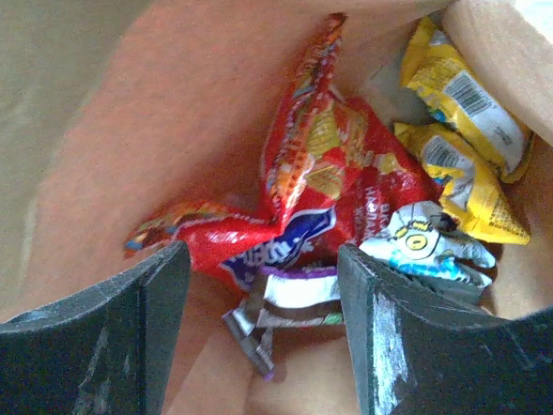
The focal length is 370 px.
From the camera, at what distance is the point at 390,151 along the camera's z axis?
0.266 metres

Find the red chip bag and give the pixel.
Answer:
(327, 171)

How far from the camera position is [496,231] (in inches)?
8.82

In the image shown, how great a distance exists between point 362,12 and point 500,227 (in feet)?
0.493

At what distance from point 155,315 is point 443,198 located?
196 mm

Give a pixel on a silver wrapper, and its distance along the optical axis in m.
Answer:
(427, 252), 0.228 m

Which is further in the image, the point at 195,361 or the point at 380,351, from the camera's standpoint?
the point at 195,361

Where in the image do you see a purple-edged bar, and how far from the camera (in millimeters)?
(284, 305), 258 millimeters

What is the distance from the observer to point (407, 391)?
0.073m

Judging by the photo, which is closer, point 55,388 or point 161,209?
point 55,388

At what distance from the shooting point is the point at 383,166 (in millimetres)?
264

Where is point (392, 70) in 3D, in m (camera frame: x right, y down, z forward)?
(0.083, -0.097, 0.261)

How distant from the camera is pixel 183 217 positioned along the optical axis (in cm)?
22.5

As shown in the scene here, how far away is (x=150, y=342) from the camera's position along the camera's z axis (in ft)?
0.346

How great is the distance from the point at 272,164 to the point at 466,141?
14.8 cm

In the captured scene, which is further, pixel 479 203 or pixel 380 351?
pixel 479 203

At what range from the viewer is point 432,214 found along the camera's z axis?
0.771ft

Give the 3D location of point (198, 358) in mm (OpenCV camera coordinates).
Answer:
(-56, 108, 264)

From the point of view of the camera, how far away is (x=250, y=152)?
26.6cm

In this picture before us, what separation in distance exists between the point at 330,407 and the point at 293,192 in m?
0.186
